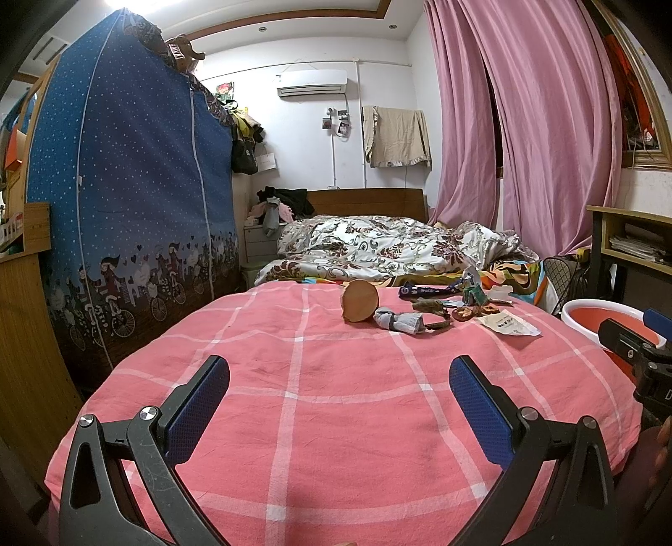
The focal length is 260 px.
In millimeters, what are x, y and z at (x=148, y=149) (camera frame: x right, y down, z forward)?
(-750, -531, 710)

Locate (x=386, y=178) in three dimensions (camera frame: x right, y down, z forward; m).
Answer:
(0.555, -1.189, 2.712)

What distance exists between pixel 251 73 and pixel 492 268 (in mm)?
3342

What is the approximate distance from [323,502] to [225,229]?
1715 millimetres

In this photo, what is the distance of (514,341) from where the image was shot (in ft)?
0.773

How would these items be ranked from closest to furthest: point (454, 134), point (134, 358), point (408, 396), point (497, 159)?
point (408, 396)
point (134, 358)
point (497, 159)
point (454, 134)

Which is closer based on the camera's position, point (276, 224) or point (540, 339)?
point (540, 339)

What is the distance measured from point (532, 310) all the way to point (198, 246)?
1.327m

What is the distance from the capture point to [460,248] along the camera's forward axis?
1.184 m

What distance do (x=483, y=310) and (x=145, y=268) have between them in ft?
3.309

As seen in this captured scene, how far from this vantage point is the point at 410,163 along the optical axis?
2578mm

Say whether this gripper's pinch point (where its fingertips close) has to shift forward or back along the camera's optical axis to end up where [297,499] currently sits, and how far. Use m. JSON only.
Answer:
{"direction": "back", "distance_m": 0.034}

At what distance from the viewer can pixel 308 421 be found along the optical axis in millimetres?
159

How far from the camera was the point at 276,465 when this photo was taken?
11.7 centimetres

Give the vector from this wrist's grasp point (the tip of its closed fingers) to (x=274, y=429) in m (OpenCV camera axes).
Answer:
(-0.041, 0.062, 0.018)

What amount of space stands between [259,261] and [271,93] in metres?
2.052

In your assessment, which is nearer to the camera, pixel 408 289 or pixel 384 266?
pixel 408 289

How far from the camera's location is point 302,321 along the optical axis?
1.103 feet

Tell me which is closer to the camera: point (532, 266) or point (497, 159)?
point (532, 266)

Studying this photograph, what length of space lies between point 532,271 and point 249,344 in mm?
1028

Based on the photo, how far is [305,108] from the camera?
96.91 inches

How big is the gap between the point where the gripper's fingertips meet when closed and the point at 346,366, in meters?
0.107

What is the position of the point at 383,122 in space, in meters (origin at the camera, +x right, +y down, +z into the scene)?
(0.519, -1.809, 2.460)

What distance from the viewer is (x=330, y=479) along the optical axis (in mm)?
110

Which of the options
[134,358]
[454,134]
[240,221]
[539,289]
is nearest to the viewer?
[134,358]

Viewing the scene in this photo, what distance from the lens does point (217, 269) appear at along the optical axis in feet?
4.578

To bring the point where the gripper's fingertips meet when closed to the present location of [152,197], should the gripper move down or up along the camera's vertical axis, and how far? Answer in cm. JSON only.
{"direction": "up", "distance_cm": 37.1}
